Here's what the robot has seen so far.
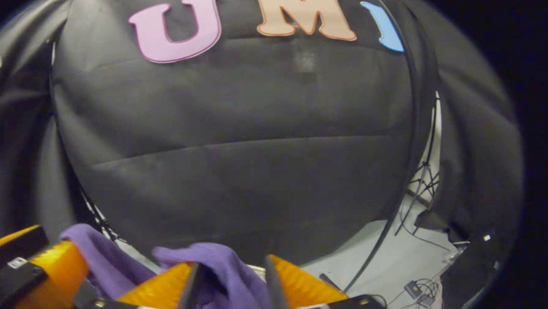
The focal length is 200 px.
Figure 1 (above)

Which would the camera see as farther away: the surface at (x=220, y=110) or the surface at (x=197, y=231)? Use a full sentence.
Between the surface at (x=220, y=110) and the surface at (x=197, y=231), the more distant from the lens is the surface at (x=197, y=231).
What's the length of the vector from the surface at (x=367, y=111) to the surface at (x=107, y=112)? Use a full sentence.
The surface at (x=367, y=111) and the surface at (x=107, y=112) are 807 millimeters apart.
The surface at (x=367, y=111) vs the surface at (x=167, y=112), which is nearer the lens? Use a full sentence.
The surface at (x=367, y=111) and the surface at (x=167, y=112) differ in depth, and the closer of them is the surface at (x=167, y=112).
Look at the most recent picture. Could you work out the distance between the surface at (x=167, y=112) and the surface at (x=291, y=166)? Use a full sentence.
The distance from the surface at (x=167, y=112) to the surface at (x=291, y=166) is 405 millimeters.
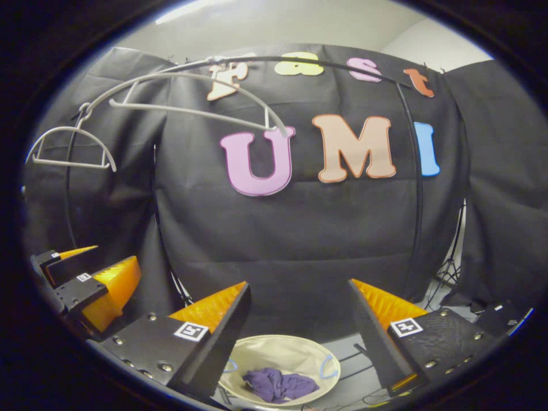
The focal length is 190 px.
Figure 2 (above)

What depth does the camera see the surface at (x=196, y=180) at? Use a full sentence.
As far as I can tell, the surface at (x=196, y=180) is 685 millimeters from the camera.
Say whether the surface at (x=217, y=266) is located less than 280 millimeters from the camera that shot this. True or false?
False.
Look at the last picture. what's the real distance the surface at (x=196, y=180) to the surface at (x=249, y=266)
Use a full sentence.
The estimated distance from the surface at (x=249, y=266) to the surface at (x=196, y=180) is 447 millimeters.
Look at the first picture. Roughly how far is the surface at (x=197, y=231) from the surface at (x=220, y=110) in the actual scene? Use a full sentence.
The real-world distance between the surface at (x=197, y=231) and the surface at (x=220, y=110) is approximately 462 millimeters.
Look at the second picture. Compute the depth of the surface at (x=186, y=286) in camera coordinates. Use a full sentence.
The camera sees the surface at (x=186, y=286) at a depth of 693 millimeters.
